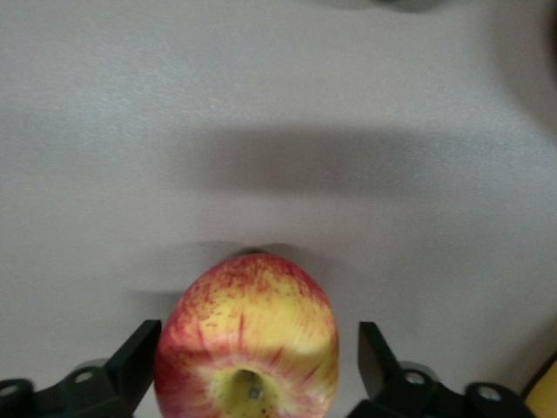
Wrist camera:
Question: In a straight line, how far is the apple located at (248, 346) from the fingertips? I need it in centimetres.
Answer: ~5.7 cm

